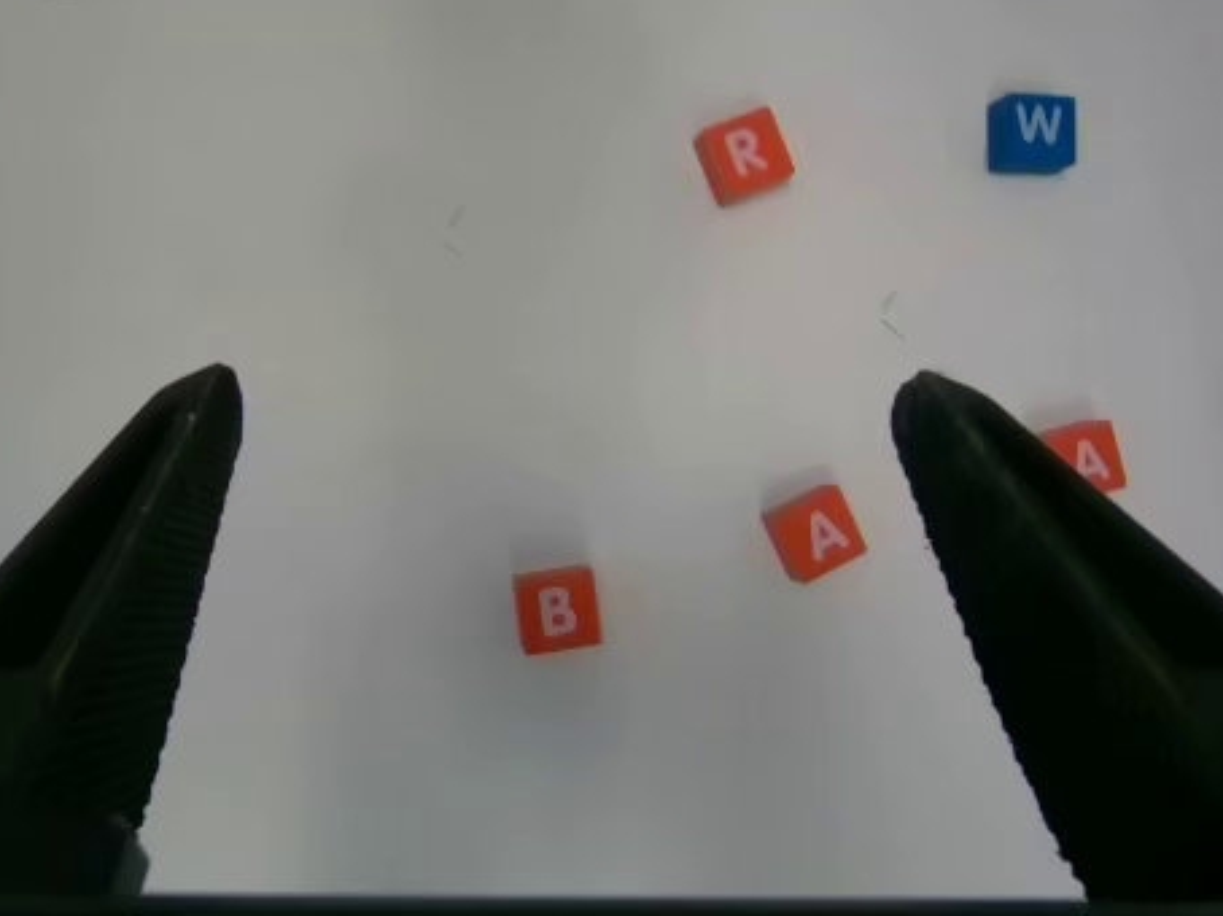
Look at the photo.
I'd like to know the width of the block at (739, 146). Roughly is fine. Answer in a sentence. In reality, the block at (739, 146) is 3 centimeters wide.
